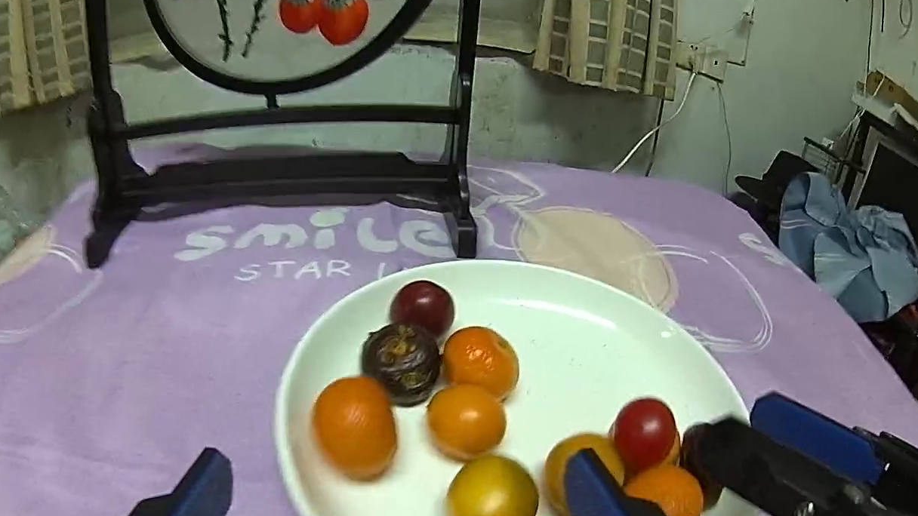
Which is horizontally closer to the image's left edge, the shiny red tomato at <643, 425> or the dimpled orange at <353, 427>? the dimpled orange
Suppose an object were set at the exact midpoint of the dimpled orange at <353, 427> and the yellow fruit at <492, 502>. Would it show up right of the dimpled orange at <353, 427> in the image? yes
In an unmirrored copy of the camera image, which side of the shiny red tomato at <643, 425> would the yellow fruit at <492, 502> appear on: left or right? left
